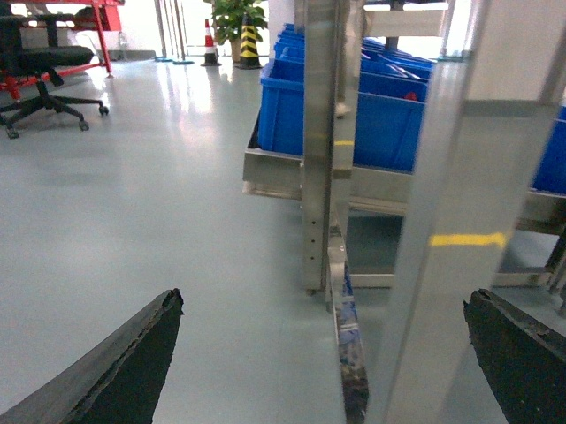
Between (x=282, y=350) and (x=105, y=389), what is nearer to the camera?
(x=105, y=389)

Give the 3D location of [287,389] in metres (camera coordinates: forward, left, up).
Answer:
(0.700, 0.001, -0.339)

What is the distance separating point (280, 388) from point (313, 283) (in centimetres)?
26.9

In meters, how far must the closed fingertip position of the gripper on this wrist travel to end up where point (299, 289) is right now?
0.85

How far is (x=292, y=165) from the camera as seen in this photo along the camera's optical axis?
78.0 centimetres

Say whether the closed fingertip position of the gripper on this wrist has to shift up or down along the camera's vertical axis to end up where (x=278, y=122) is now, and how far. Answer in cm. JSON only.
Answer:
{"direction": "up", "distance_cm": 23.8}

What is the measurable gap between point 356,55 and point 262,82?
239 mm

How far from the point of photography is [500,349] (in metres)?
0.09

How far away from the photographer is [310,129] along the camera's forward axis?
683 millimetres

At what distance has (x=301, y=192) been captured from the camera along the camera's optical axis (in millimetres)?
810

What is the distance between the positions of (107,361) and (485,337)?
0.09 meters

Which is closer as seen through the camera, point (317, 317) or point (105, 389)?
point (105, 389)

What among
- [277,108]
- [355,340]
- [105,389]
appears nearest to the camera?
[105,389]

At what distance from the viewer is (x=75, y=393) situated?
0.07 meters

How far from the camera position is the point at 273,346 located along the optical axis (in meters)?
0.78

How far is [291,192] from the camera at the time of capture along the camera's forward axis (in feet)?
2.68

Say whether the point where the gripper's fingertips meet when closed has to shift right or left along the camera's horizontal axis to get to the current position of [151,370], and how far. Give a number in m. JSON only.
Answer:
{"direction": "left", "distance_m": 0.042}

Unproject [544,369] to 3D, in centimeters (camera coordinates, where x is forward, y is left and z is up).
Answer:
(7.2, -5.3, -3.1)

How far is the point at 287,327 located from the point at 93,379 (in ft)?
2.61

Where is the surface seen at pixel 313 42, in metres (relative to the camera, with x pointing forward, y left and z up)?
(0.612, -0.044, 0.309)

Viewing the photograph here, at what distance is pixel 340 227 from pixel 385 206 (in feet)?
0.54

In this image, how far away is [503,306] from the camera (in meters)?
0.09

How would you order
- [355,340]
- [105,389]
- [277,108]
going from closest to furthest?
[105,389] → [355,340] → [277,108]

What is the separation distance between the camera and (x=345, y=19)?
56.4 centimetres

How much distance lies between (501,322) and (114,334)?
0.09 meters

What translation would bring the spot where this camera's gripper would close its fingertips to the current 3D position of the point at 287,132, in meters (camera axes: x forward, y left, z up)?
(0.692, 0.010, 0.218)

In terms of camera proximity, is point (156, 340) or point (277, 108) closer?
point (156, 340)
